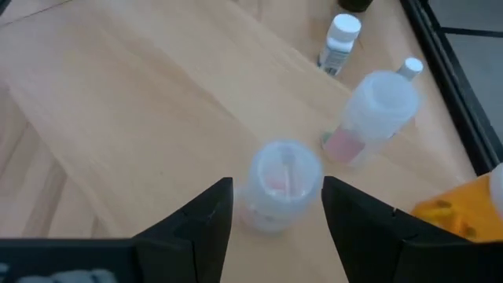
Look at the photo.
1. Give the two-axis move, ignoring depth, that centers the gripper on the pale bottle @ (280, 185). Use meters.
right: 0.000 m and up: 0.004 m
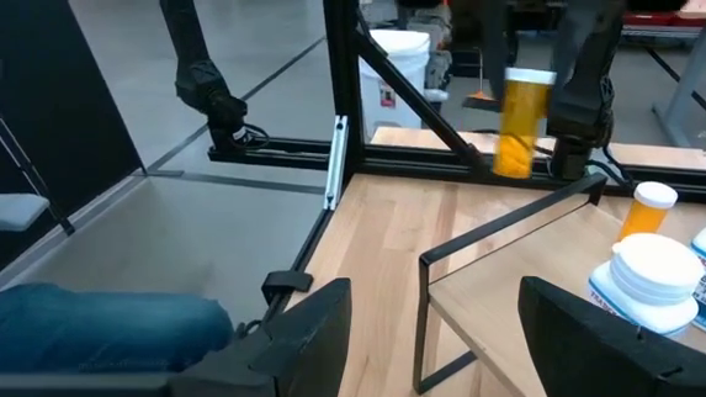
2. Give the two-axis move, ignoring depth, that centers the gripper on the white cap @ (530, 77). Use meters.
right: 0.064 m and up: 0.055 m
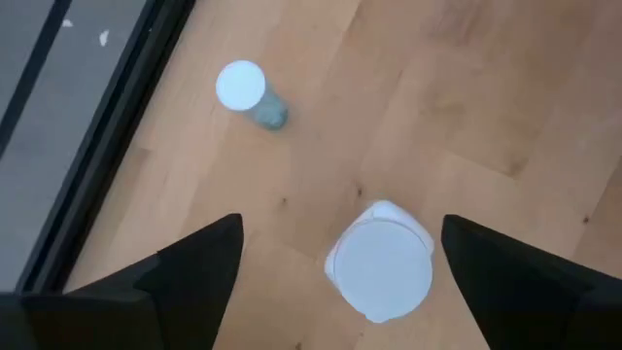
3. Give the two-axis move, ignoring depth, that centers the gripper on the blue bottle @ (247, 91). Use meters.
left: 0.044 m and up: 0.042 m
